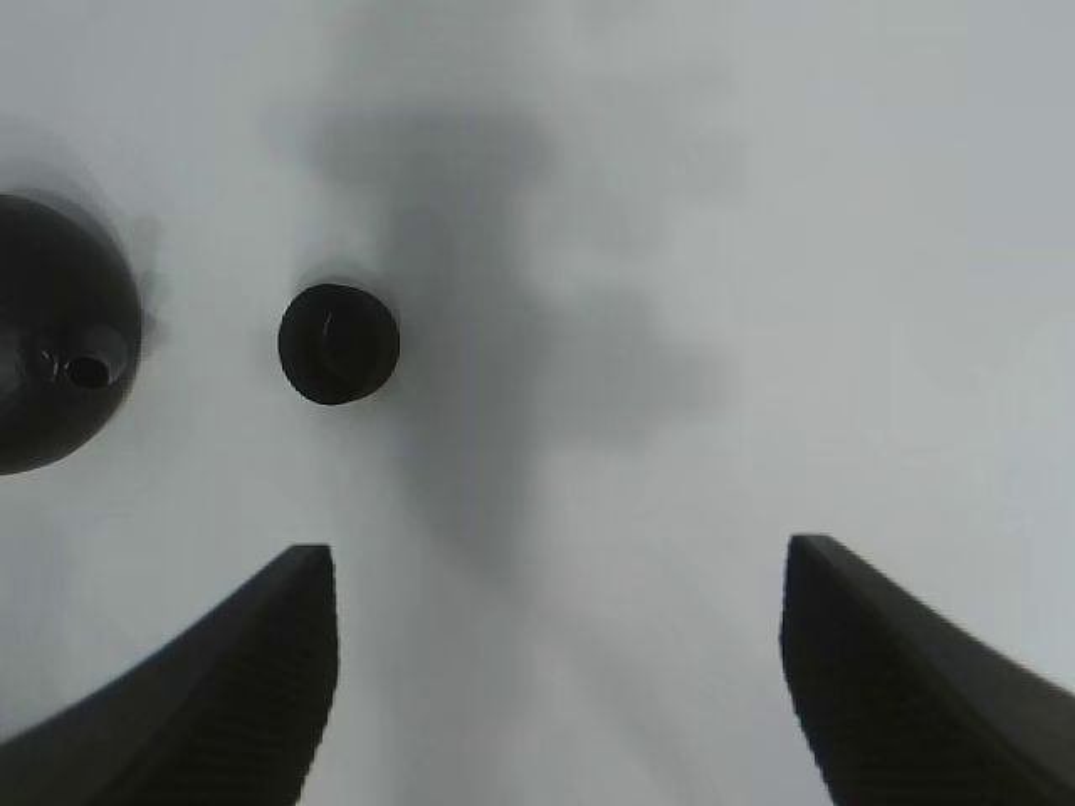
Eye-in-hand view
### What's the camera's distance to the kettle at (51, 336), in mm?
291mm

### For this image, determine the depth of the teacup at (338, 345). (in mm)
313mm

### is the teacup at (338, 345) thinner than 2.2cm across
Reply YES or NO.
NO

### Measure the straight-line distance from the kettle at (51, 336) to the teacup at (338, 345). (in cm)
10cm

